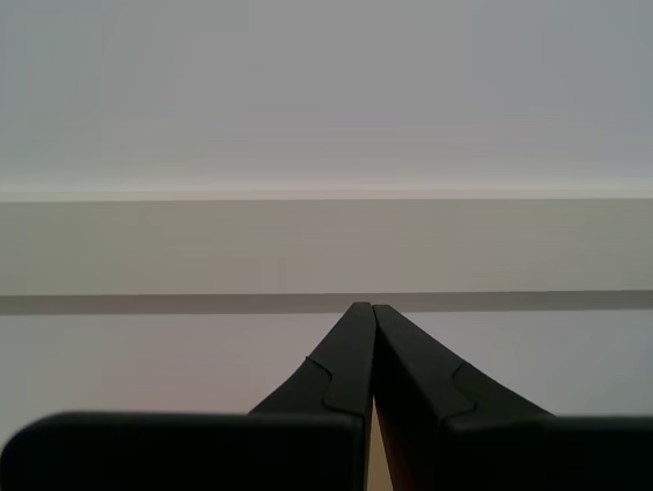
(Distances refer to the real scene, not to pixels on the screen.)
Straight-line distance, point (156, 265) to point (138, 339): 4.0 inches.
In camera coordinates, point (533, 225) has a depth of 18.0 inches.
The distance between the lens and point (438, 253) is 18.6 inches.
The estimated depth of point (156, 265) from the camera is 18.7 inches.
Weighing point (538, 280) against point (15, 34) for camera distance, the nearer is point (15, 34).
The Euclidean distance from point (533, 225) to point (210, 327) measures 14.1 inches.
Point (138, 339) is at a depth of 20.4 inches.
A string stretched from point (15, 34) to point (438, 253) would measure 17.1 inches.
